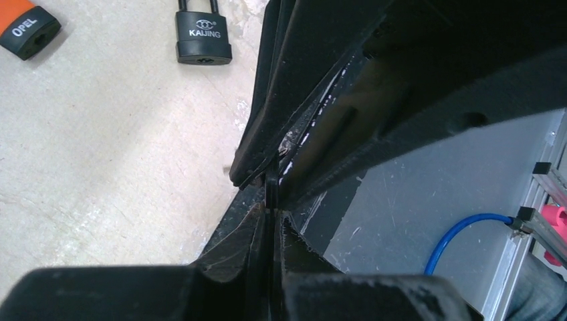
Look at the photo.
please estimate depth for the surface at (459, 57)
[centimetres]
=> 6.5 centimetres
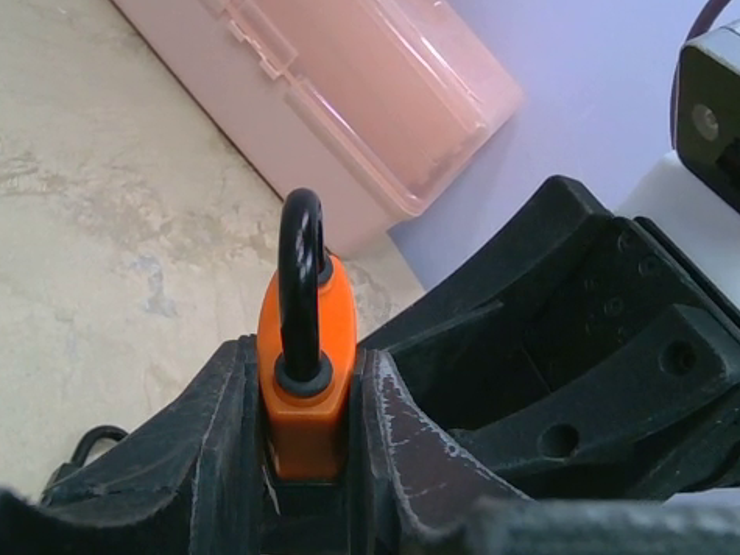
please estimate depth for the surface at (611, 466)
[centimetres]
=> 17.1 centimetres
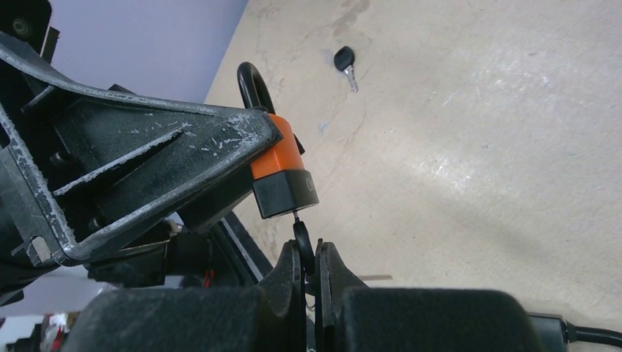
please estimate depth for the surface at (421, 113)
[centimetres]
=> 29.9 centimetres
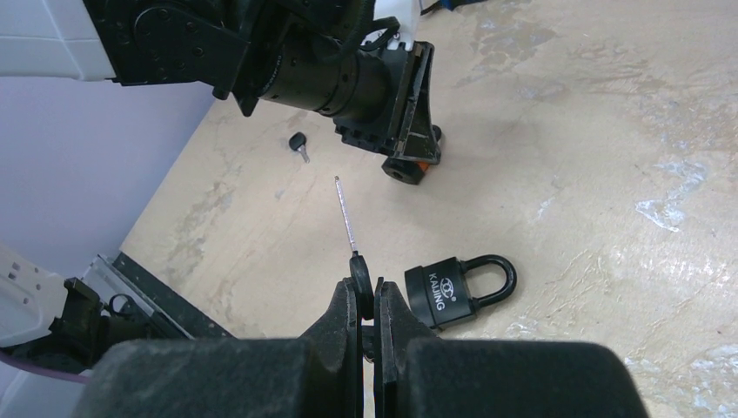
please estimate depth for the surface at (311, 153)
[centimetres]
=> 51.8 centimetres
